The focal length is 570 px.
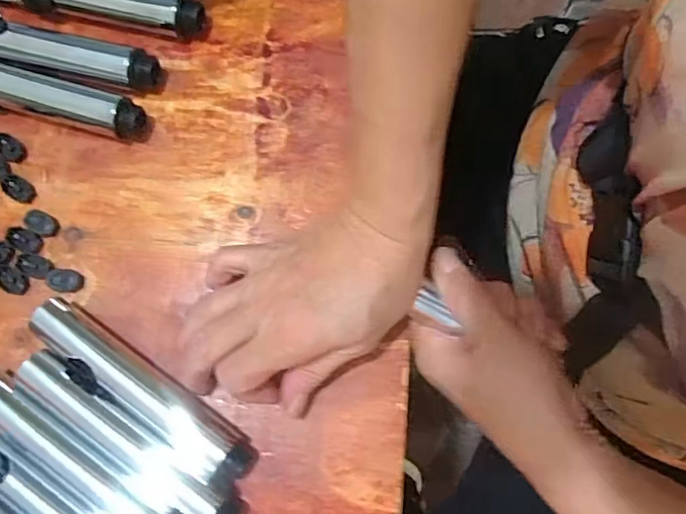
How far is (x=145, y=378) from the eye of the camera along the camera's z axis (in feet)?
1.07

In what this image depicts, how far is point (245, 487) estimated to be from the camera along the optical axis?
12.82 inches

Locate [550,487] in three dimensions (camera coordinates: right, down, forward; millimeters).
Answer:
(101, 113, 278)

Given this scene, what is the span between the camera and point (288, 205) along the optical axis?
1.178ft

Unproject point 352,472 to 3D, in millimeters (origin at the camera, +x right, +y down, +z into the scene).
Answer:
(6, 125, 326)

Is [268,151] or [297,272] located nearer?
[297,272]

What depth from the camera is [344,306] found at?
0.934 ft

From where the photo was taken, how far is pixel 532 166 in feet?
1.38

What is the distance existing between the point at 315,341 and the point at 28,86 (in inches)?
9.79

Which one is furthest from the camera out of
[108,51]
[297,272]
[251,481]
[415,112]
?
[108,51]

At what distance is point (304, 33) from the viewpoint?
384 mm

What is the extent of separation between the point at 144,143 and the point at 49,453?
0.20 meters

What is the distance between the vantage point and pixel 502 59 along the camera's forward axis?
1.756ft

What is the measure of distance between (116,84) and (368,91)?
0.20 metres

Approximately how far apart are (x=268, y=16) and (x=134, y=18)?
87 millimetres

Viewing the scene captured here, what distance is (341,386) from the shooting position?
337 mm

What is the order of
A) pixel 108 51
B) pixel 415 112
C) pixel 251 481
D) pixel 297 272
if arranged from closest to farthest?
1. pixel 415 112
2. pixel 297 272
3. pixel 251 481
4. pixel 108 51

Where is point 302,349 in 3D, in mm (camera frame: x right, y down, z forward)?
(-21, 47, 286)

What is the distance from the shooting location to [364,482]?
1.065 ft

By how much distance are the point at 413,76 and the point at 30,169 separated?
265 millimetres

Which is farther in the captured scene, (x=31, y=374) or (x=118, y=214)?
(x=118, y=214)

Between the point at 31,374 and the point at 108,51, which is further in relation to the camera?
the point at 108,51

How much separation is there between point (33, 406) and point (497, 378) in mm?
258
